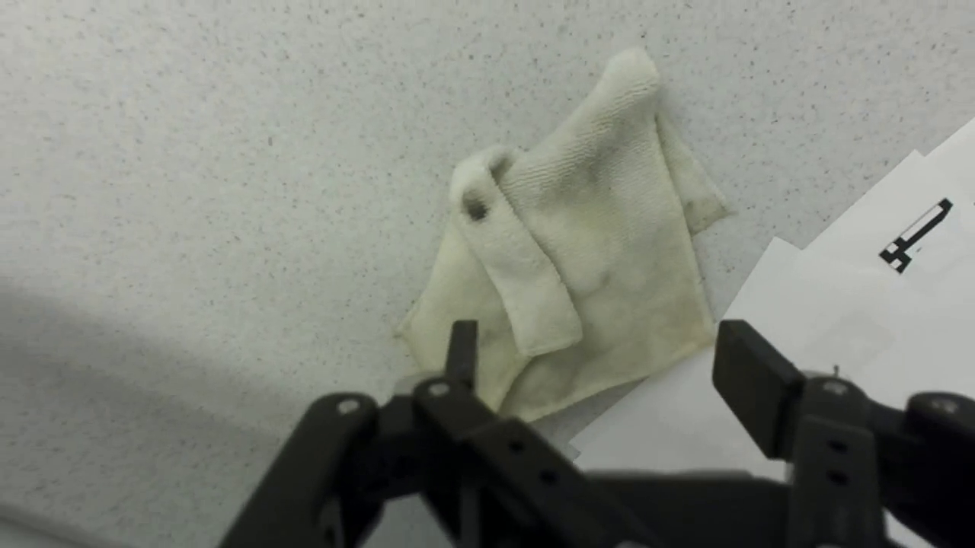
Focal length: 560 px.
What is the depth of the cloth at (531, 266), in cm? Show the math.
Physical size ≈ 19.2 cm
Edges: (399, 334), (707, 178)
Apparent size = √((707 − 399)² + (334 − 178)²) = 345 px
Distance from the camera = focal length × physical size ÷ apparent size = 560 × 19.2 ÷ 345 = 31.2 cm
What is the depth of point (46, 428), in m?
0.315
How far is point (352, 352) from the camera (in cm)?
34.1
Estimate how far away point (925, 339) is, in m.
0.311
